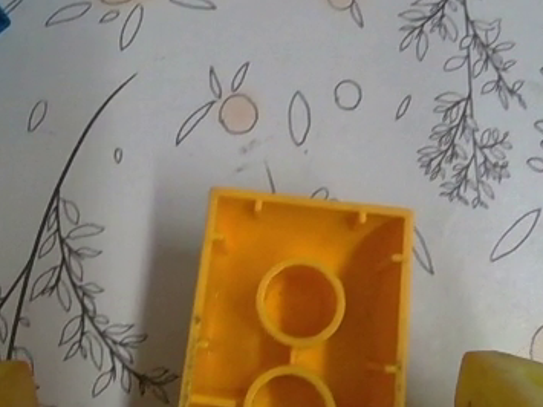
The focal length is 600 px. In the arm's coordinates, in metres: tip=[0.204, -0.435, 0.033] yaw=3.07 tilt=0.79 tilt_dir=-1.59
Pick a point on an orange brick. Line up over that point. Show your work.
Orange brick: at (291, 400)
Going straight down, the gripper lands at: (246, 387)
Gap right in the image ≈ 0.007 m
Gap up in the image ≈ -0.002 m
Image right, in the arm's axes = (cos(yaw), sin(yaw)) = (cos(3.07), sin(3.07)) = (-0.997, 0.072)
Image up, in the arm's axes = (-sin(yaw), cos(yaw)) = (-0.072, -0.997)
Move = gap right × image right + gap up × image up = 0.007 × (-0.997, 0.072) + (-0.002) × (-0.072, -0.997) = (-0.007, 0.002) m
Goal = tip + move = (0.204, -0.435) + (-0.007, 0.002) = (0.197, -0.433) m
Length of the move = √((-0.007)² + 0.002²) = 0.007 m
Lined up to begin with (within 0.02 m)? 0.007 < 0.02, so yes
